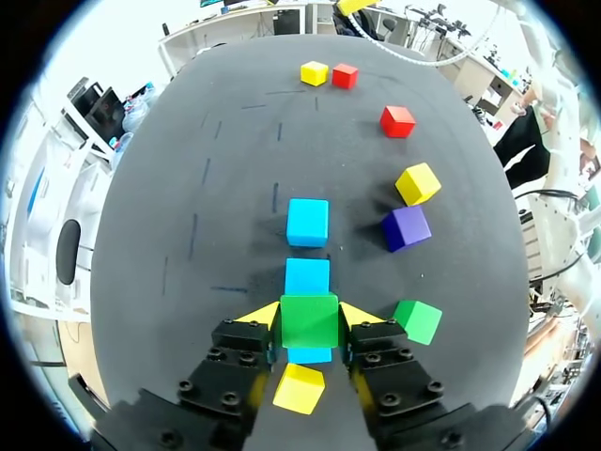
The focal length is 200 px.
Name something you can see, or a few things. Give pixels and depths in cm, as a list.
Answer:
- green cube (309, 324): 9.2 cm

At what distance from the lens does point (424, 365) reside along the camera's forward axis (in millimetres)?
132

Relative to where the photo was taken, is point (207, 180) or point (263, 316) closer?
point (263, 316)

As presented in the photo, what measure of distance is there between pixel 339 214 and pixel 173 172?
20.6 cm

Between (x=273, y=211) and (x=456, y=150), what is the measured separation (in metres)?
0.270

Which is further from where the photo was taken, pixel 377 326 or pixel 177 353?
pixel 177 353

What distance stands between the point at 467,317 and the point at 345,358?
0.168 meters

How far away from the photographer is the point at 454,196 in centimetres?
18.8

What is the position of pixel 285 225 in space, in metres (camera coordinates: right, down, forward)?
(-0.021, -0.003, 0.176)

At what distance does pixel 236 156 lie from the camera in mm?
201

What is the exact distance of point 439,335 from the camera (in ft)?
0.463

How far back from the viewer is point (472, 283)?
15.6cm

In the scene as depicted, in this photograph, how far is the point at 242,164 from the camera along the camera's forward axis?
197 mm

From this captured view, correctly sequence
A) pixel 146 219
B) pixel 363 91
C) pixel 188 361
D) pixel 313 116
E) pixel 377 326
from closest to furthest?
pixel 377 326 < pixel 188 361 < pixel 146 219 < pixel 313 116 < pixel 363 91

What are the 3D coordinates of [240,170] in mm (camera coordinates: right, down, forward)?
(-73, -63, 195)

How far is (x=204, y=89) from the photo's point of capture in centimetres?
25.7

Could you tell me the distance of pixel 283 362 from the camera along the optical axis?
0.139 metres

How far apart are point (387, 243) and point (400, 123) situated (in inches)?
5.52
